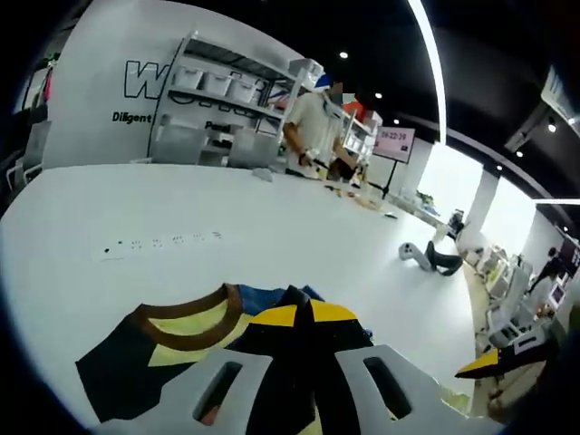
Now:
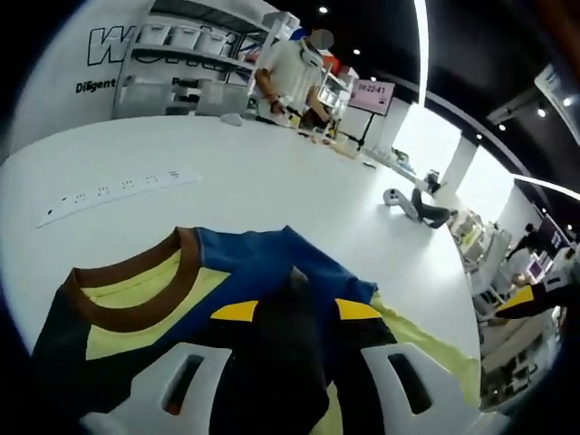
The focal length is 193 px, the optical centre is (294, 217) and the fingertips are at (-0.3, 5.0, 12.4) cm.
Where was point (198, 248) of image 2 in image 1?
[241, 299]
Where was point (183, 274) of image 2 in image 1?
[229, 317]
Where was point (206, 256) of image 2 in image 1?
[246, 305]
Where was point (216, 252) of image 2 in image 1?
[253, 303]
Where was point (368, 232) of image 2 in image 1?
[384, 285]
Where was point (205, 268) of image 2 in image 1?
[245, 314]
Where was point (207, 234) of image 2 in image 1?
[246, 289]
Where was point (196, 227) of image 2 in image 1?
[238, 284]
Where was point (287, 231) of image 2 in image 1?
[307, 289]
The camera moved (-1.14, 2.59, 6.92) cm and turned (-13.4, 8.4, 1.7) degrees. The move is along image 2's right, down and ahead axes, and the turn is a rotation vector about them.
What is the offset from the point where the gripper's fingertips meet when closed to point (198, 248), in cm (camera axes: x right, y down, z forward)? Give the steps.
In image 1: (241, 299)
Lens distortion: too large to triangulate
Estimated depth ≈ 16.1 cm
Right of the camera ≈ -8.9 cm
Down from the camera ≈ 2.9 cm
Offset = (right, down, depth) − fingertips = (-8.9, 2.9, 16.1) − (-0.3, 5.0, 12.4) = (-8.6, -2.1, 3.7) cm
Would closing now pinch that exact spot? no
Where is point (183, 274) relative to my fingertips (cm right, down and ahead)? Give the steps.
In image 1: (229, 317)
Lens distortion: too large to triangulate
Estimated depth ≈ 13.7 cm
Right of the camera ≈ -9.3 cm
Down from the camera ≈ 4.8 cm
Offset = (right, down, depth) − fingertips = (-9.3, 4.8, 13.7) − (-0.3, 5.0, 12.4) = (-9.0, -0.2, 1.3) cm
Would closing now pinch that exact spot? no
